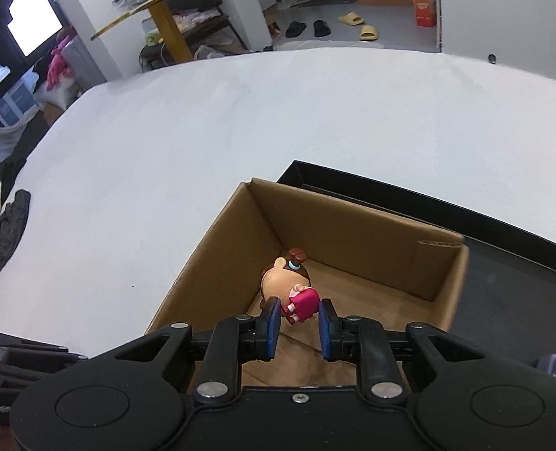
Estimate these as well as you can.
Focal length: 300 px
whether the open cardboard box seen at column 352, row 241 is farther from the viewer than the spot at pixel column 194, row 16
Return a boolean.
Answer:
false
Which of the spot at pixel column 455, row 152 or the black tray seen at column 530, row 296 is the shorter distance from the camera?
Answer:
the black tray seen at column 530, row 296
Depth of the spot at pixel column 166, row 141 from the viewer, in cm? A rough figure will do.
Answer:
~51 cm
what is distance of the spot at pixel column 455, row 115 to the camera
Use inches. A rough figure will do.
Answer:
~13 in
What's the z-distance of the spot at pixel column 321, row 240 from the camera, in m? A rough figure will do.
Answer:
~0.23 m
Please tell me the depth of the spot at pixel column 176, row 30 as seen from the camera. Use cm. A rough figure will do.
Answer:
~95 cm
